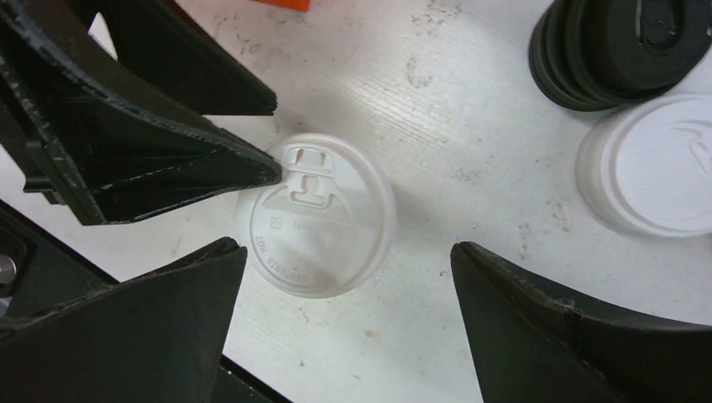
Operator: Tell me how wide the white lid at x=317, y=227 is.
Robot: I'd estimate 7.0 cm.
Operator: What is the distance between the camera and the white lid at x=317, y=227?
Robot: 18.5 cm, roughly.
